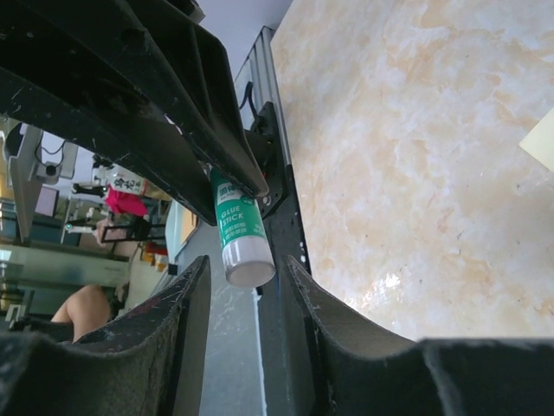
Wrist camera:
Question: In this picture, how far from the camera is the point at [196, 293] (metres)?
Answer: 0.103 m

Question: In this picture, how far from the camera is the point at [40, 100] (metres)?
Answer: 0.129 m

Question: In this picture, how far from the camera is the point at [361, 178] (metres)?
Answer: 0.383 m

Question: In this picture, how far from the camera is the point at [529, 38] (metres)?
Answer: 0.258 m

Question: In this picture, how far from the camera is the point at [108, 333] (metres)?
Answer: 0.072 m

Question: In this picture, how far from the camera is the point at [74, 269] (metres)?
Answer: 4.395 m

